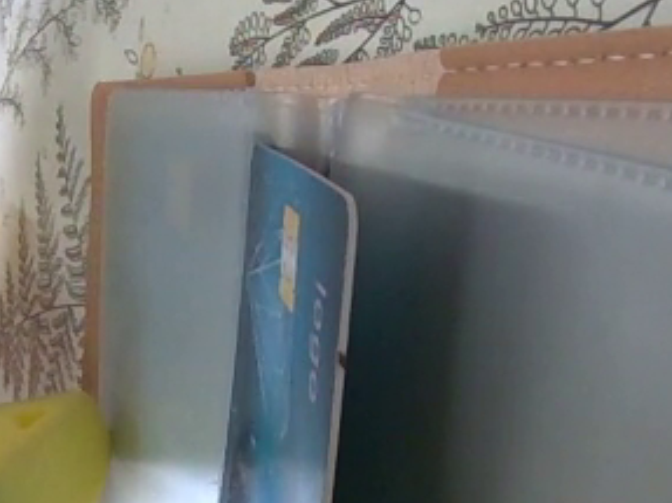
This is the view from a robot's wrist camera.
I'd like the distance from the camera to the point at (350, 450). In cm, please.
11cm.
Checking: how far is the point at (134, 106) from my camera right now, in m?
0.16m.
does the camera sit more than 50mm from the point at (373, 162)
Yes.
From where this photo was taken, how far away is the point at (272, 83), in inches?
5in.
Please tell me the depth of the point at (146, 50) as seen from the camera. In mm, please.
184mm.
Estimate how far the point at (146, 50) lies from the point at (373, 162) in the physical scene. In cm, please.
9cm.
